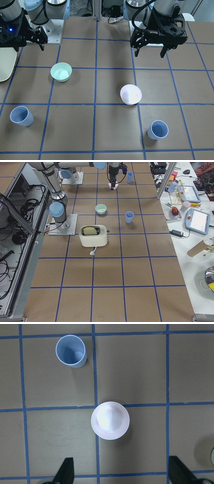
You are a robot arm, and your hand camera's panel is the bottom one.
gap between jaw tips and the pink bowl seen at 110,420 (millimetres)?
Around 357 millimetres
